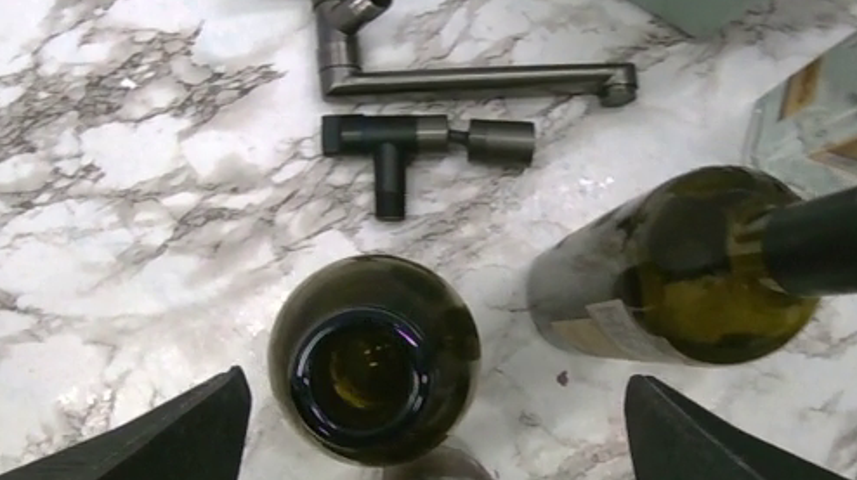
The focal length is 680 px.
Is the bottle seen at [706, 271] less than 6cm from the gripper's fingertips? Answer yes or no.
no
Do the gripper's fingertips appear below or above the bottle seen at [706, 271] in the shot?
below
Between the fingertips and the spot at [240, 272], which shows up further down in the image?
the fingertips
